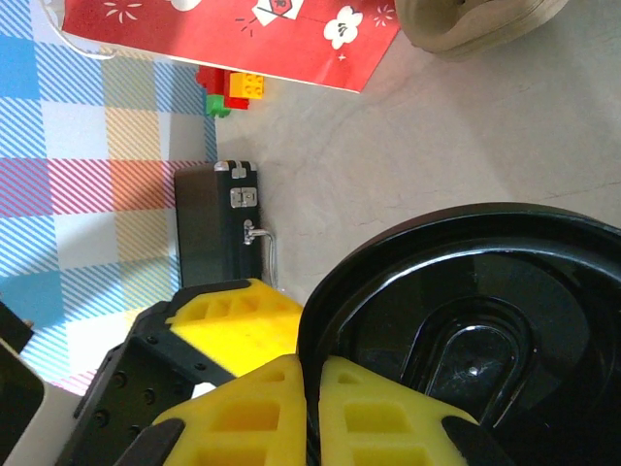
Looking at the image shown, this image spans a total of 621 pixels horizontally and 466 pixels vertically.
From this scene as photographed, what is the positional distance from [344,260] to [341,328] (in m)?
0.016

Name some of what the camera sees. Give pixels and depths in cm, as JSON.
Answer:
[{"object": "black lid", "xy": [475, 330], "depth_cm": 10.1}]

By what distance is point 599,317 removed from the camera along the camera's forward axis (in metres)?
0.095

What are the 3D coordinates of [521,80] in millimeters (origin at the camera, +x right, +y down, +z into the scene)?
(157, -112, 275)

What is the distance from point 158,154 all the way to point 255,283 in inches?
23.37

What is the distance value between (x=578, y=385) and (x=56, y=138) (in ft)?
2.281

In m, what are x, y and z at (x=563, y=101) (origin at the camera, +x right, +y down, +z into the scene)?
(0.174, -0.090, 0.256)

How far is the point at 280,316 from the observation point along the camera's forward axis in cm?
15.0

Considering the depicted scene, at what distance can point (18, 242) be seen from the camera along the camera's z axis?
56.1 centimetres

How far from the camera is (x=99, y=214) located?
628 millimetres

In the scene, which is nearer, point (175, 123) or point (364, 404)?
point (364, 404)

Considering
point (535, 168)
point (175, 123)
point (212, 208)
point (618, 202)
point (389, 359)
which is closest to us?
point (389, 359)

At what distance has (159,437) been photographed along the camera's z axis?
0.059 m

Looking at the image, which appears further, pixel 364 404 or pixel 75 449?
pixel 75 449

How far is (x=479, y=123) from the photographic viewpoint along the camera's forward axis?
0.991 feet

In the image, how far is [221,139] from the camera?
2.143 feet

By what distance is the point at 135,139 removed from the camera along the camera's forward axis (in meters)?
0.659

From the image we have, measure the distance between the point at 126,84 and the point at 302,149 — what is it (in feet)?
1.227
